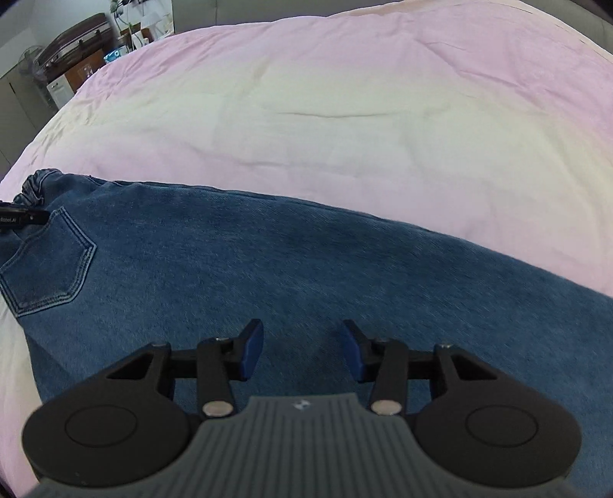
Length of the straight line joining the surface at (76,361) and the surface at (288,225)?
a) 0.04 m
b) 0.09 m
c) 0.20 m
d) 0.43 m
c
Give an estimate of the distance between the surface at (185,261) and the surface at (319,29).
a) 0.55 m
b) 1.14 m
a
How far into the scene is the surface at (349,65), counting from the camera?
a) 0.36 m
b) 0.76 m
a
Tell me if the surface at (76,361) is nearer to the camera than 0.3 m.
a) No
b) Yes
b
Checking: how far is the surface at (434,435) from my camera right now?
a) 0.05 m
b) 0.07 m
a
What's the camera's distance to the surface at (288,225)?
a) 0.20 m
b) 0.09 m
a
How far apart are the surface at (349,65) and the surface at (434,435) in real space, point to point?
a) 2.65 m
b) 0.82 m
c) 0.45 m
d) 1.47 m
c
